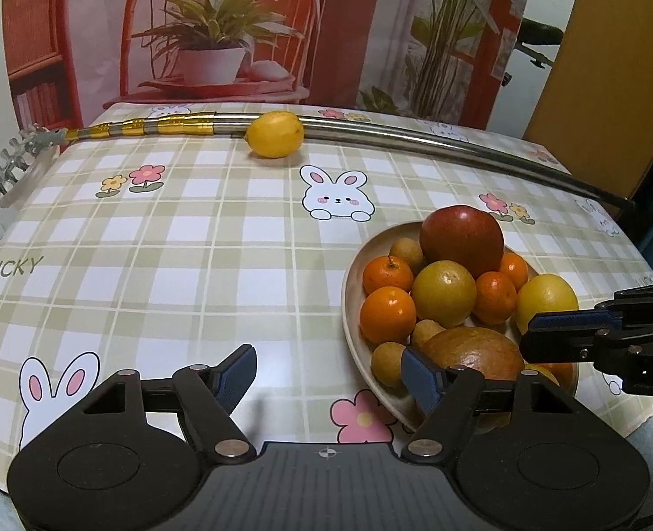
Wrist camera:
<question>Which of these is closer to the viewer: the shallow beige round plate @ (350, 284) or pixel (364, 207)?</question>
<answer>the shallow beige round plate @ (350, 284)</answer>
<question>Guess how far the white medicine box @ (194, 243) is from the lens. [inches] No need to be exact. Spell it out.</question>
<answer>can't see any white medicine box</answer>
